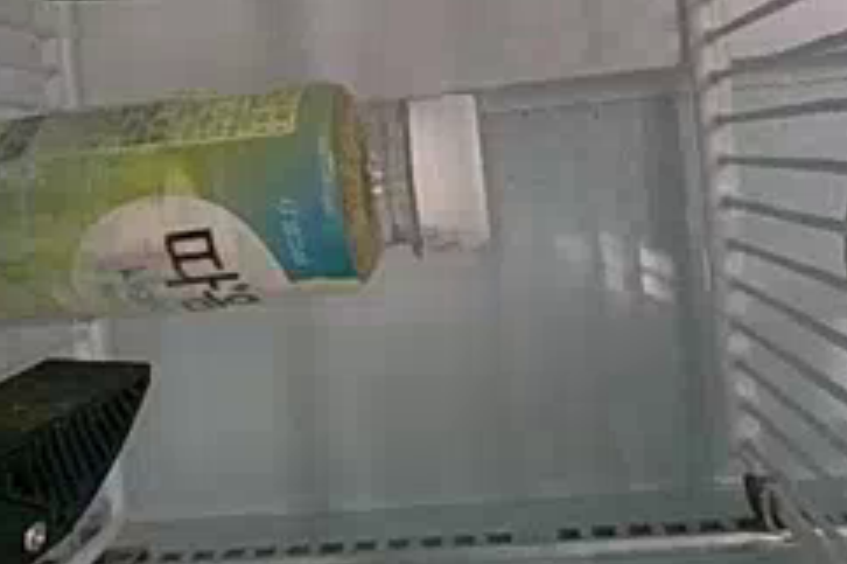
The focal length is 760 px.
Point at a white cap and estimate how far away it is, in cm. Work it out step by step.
Position in the image: (442, 117)
Edges: (440, 100), (455, 246)
Apparent size = √((455 - 440)² + (246 - 100)²) = 147 px
Real size ≈ 3.6 cm
Distance from the camera = focal length · real size / apparent size = 760 · 3.6 / 147 = 18.6 cm
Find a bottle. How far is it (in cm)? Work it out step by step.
Position in the image: (183, 204)
Edges: (121, 107), (141, 313)
Apparent size = √((141 - 121)² + (313 - 107)²) = 207 px
Real size ≈ 5.2 cm
Distance from the camera = focal length · real size / apparent size = 760 · 5.2 / 207 = 19.1 cm
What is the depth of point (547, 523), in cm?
32.0
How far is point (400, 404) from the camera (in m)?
0.348
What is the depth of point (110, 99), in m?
0.343
